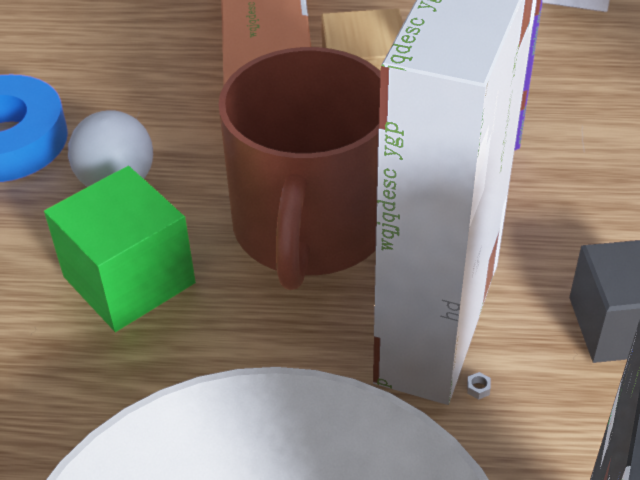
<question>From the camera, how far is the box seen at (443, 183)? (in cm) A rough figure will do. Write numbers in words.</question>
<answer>thirty-seven centimetres</answer>
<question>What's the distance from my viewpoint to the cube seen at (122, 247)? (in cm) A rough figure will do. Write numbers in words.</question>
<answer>forty-six centimetres</answer>
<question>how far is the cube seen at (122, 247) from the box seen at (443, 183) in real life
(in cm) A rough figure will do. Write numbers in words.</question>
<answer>sixteen centimetres</answer>
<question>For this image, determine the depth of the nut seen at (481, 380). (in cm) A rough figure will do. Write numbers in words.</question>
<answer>forty-six centimetres</answer>
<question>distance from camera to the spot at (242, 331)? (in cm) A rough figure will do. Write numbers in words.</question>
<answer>forty-nine centimetres</answer>
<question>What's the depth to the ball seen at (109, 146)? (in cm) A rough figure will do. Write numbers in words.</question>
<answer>fifty-two centimetres</answer>
